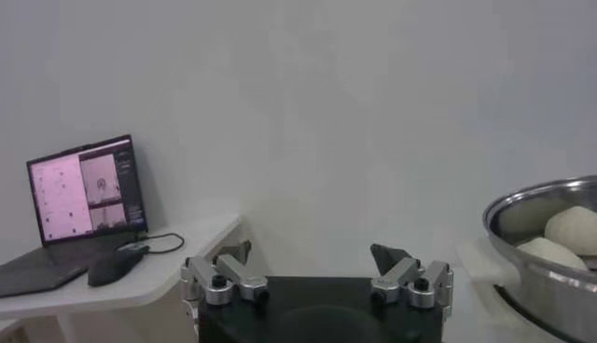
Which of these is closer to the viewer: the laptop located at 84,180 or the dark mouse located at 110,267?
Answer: The dark mouse is closer to the camera.
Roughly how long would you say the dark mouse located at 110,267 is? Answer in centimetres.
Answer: Around 12.1 centimetres long.
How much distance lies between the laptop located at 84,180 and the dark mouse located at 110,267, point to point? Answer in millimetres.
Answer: ~418 millimetres
